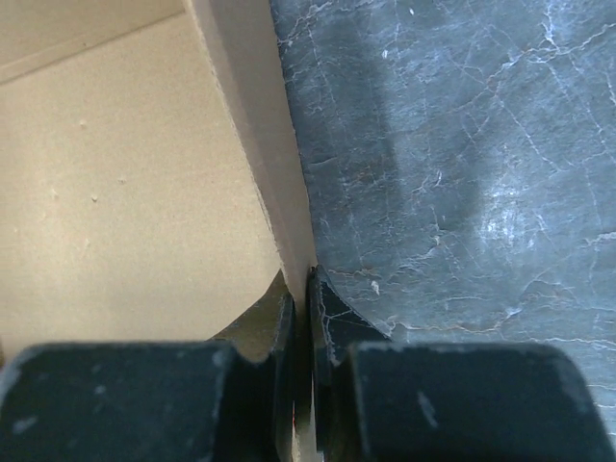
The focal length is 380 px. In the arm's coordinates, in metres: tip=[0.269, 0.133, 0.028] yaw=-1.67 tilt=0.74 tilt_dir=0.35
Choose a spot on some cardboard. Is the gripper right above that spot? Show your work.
Cardboard: pixel (146, 164)
Going straight down, the gripper lands at: (319, 260)
Offset right in the picture ≈ -0.084 m
Offset up in the picture ≈ 0.042 m
Picture right, in the arm's axes = (cos(yaw), sin(yaw)) = (cos(-1.67), sin(-1.67)) = (-0.099, -0.995)
Picture up, in the arm's axes = (-sin(yaw), cos(yaw)) = (0.995, -0.099)
Move = offset right * picture right + offset up * picture up = -0.084 * (-0.099, -0.995) + 0.042 * (0.995, -0.099) = (0.050, 0.079) m
New position = tip + move = (0.269, 0.133) + (0.050, 0.079) = (0.319, 0.212) m
Distance to move = sqrt(0.050^2 + 0.079^2) = 0.093 m
Lined up (within 0.02 m)? 0.093 >= 0.02, so no
